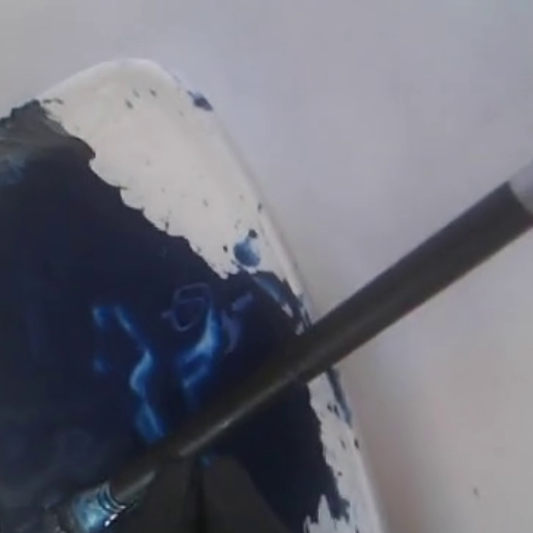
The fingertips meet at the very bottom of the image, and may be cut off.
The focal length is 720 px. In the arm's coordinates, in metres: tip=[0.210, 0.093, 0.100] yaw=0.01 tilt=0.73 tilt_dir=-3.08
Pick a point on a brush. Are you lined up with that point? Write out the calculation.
Brush: at (379, 301)
Spot straight below the gripper: (432, 355)
Error right in the picture ≈ -0.010 m
Error up in the picture ≈ 0.016 m
Picture right, in the arm's axes = (cos(yaw), sin(yaw)) = (cos(0.01), sin(0.01)) = (1.000, 0.010)
Picture up, in the arm's axes = (-sin(yaw), cos(yaw)) = (-0.010, 1.000)
Move = error right × picture right + error up × picture up = -0.010 × (1.000, 0.010) + 0.016 × (-0.010, 1.000) = (-0.010, 0.016) m
Goal = tip + move = (0.210, 0.093) + (-0.010, 0.016) = (0.200, 0.109) m
Length of the move = √((-0.010)² + 0.016²) = 0.019 m
Lined up (within 0.02 m)? 0.019 < 0.02, so yes
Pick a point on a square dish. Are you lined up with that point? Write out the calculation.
Square dish: at (159, 132)
Spot straight below the gripper: (432, 355)
Error right in the picture ≈ -0.088 m
Error up in the picture ≈ 0.047 m
Picture right, in the arm's axes = (cos(yaw), sin(yaw)) = (cos(0.01), sin(0.01)) = (1.000, 0.010)
Picture up, in the arm's axes = (-sin(yaw), cos(yaw)) = (-0.010, 1.000)
Move = error right × picture right + error up × picture up = -0.088 × (1.000, 0.010) + 0.047 × (-0.010, 1.000) = (-0.088, 0.046) m
Goal = tip + move = (0.210, 0.093) + (-0.088, 0.046) = (0.122, 0.139) m
Length of the move = √((-0.088)² + 0.046²) = 0.099 m
Lined up (within 0.02 m)? 0.099 ≥ 0.02, so no
